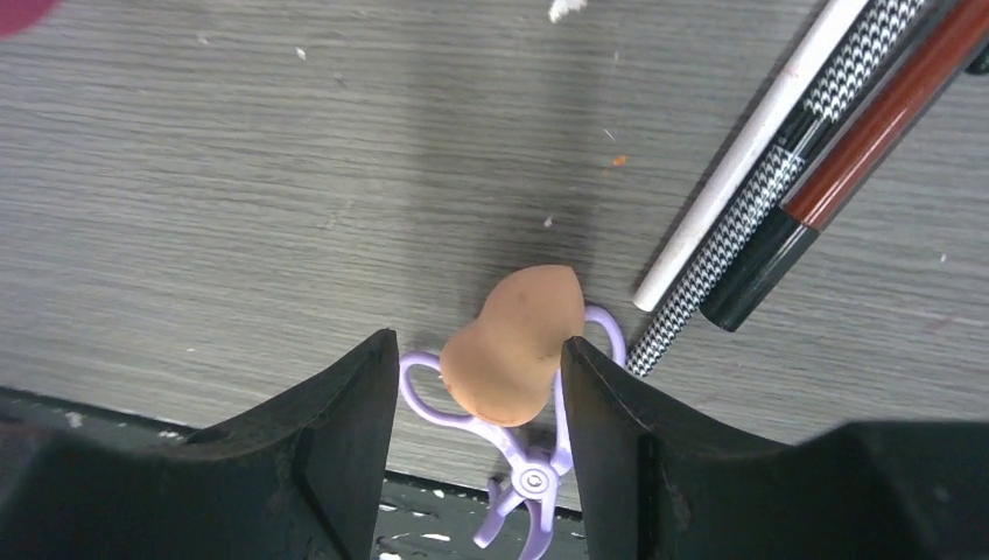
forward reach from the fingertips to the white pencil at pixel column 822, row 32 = 0.05 m
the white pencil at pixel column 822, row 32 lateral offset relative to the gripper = right by 0.09 m
